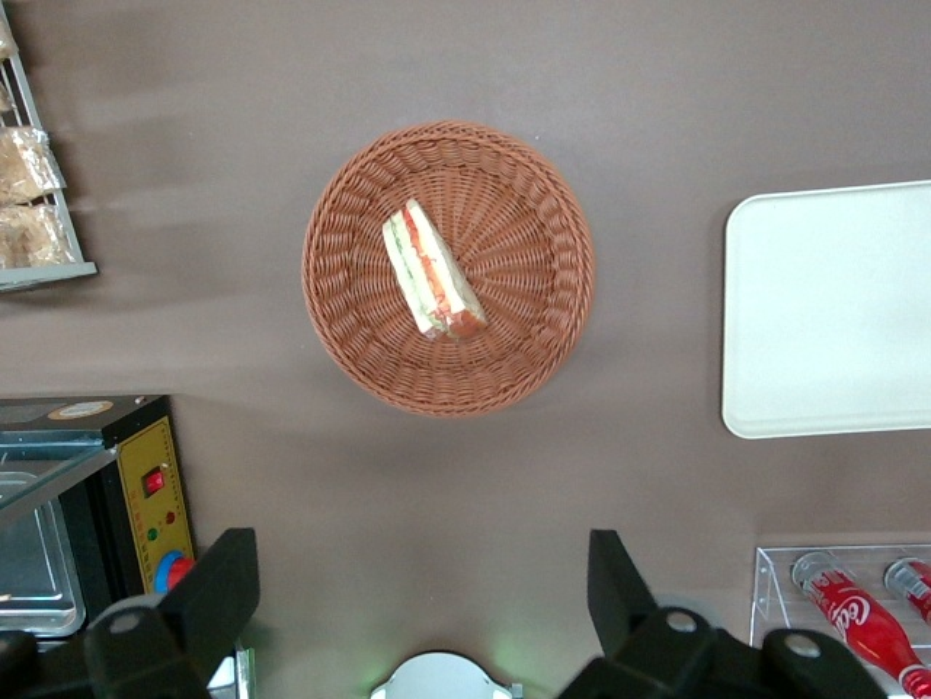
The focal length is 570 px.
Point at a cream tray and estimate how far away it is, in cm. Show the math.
Position in the image: (829, 306)
Edge pixels: (826, 190), (826, 434)
Apparent size = 434 − 190 = 244 px
Actual size ≈ 26.6 cm
Depth = focal length × actual size ÷ apparent size = 570 × 26.6 ÷ 244 = 62.1 cm
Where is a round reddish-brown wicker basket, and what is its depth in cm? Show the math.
Position in the image: (335, 277)
Edge pixels: (345, 165), (552, 373)
Apparent size = √((552 − 345)² + (373 − 165)²) = 293 px
Actual size ≈ 28.9 cm
Depth = focal length × actual size ÷ apparent size = 570 × 28.9 ÷ 293 = 56.2 cm
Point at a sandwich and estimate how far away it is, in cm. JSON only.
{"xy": [429, 274], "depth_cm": 51.6}
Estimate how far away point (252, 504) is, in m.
0.698
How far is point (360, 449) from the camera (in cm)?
67.2
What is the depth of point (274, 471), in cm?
68.5
